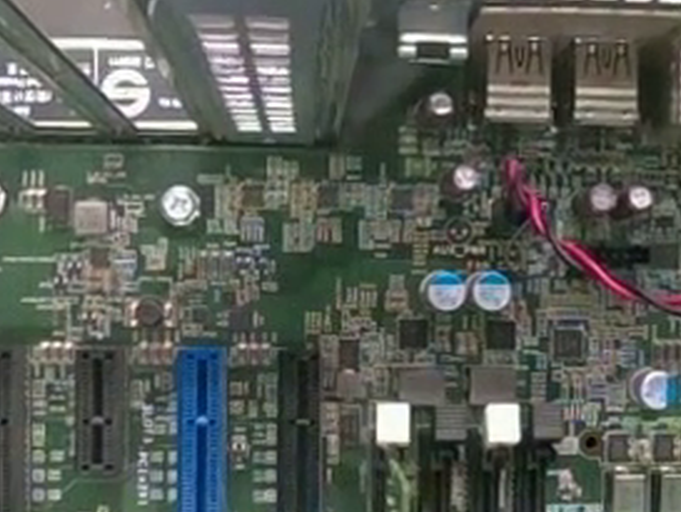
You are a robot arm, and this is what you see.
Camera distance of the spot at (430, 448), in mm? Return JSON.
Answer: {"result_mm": 206}
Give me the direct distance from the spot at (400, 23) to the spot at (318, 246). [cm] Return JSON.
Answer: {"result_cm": 5.1}
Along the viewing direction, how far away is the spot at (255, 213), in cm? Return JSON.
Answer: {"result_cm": 21.1}
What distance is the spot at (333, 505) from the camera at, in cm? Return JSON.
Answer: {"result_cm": 20.8}
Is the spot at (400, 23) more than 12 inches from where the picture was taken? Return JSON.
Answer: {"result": false}
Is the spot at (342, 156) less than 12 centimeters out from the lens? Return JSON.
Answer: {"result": false}
